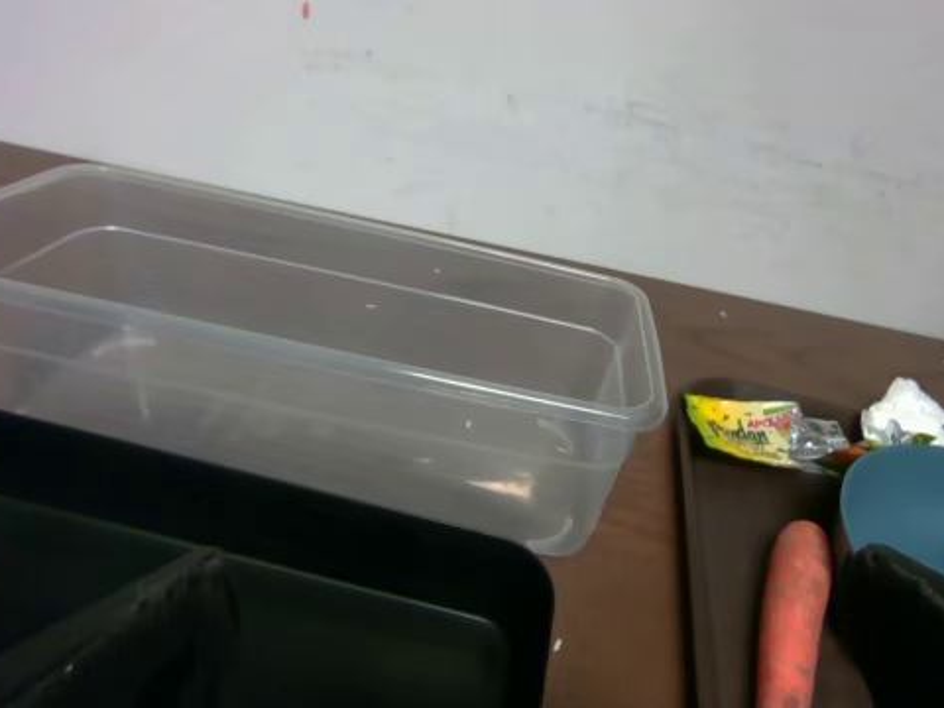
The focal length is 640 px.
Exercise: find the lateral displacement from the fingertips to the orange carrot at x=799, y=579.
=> 12 cm to the right
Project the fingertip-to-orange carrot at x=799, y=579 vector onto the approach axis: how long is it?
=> 15 cm
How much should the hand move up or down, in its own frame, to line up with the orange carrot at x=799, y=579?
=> 15 cm down
